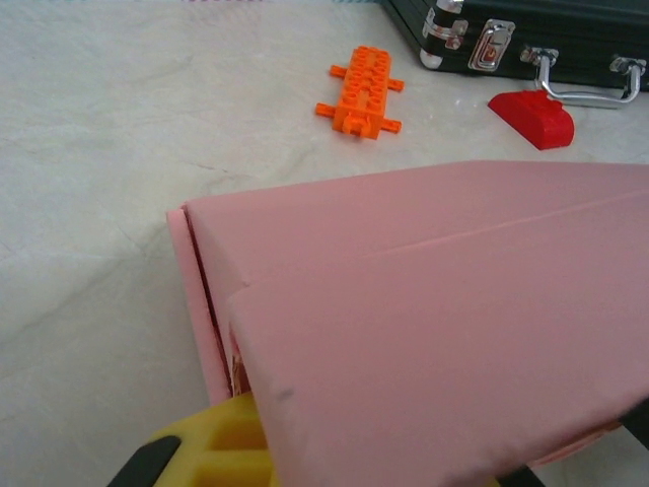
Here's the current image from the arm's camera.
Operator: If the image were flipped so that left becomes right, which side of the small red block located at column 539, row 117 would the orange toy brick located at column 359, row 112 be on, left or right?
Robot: Right.
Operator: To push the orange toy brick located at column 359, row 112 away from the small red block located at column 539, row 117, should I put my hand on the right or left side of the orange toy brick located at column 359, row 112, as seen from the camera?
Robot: Right.
